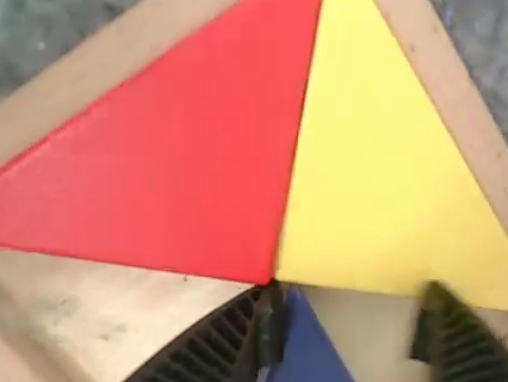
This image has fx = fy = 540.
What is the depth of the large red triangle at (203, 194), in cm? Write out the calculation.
Physical span ≈ 4.9 cm
Endpoints: (125, 83), (264, 281)
Span in the image = √((264 - 125)² + (281 - 83)²) = 242 px
Depth = focal length · physical span / span in the image = 540 · 4.9 / 242 = 10.9 cm
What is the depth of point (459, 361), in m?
0.099
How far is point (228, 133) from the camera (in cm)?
10.8
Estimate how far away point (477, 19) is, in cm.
11.7
